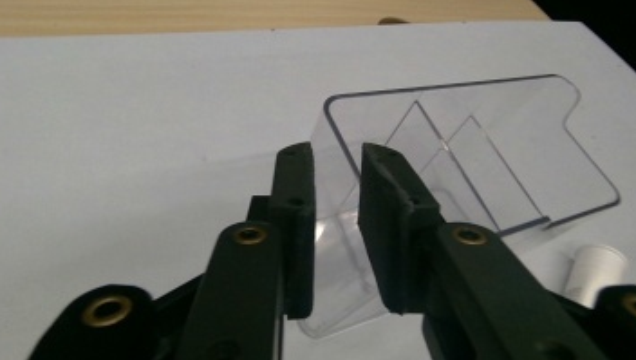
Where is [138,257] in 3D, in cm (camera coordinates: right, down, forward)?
(-8.5, 3.7, 18.3)

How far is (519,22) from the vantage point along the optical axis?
1.384 ft

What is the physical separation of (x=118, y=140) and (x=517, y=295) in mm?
212

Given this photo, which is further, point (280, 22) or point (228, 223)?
point (280, 22)

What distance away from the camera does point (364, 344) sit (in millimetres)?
191

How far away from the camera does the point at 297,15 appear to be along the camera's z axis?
0.355m

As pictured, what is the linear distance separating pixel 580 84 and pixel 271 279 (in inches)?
17.11

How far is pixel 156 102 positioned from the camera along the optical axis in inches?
9.25

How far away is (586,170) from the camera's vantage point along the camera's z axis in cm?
17.8

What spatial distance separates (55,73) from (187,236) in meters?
0.132

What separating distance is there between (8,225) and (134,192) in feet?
0.181

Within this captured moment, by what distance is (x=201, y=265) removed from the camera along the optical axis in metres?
0.190

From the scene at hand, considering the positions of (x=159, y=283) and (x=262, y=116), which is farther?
(x=262, y=116)

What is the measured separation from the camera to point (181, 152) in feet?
0.723

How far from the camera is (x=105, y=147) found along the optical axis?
8.25 inches

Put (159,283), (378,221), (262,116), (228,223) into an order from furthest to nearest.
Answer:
(262,116) → (228,223) → (159,283) → (378,221)

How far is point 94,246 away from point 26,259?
0.027 m

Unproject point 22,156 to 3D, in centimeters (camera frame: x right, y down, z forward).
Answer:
(-15.0, -1.2, 19.4)

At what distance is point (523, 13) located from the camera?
0.479 meters

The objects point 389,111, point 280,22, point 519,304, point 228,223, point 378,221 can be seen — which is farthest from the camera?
point 280,22

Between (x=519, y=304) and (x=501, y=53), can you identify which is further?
(x=501, y=53)

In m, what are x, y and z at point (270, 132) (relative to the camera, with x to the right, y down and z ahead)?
(-0.030, -0.030, 0.245)

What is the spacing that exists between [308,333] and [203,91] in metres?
0.160
